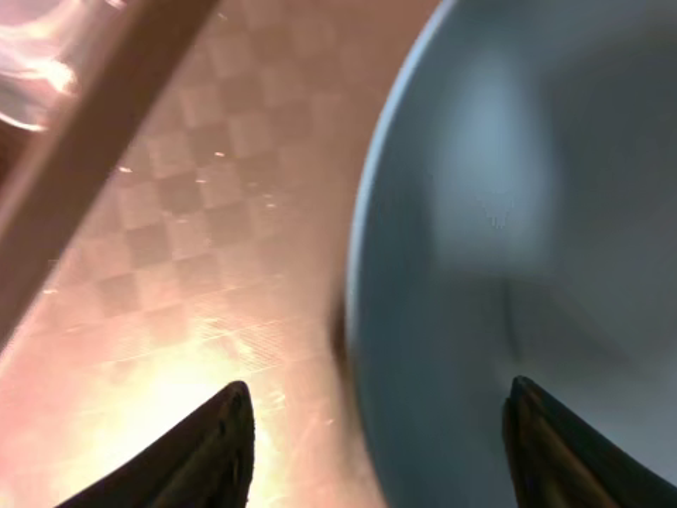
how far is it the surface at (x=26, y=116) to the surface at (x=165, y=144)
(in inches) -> roughly 1.6 in
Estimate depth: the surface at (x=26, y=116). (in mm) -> roughly 142 mm
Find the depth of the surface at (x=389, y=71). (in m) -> roughly 0.140 m
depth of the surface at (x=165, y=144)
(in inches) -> roughly 5.6 in
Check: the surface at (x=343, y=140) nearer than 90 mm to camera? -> no
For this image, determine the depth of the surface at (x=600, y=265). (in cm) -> roughly 13.6 cm
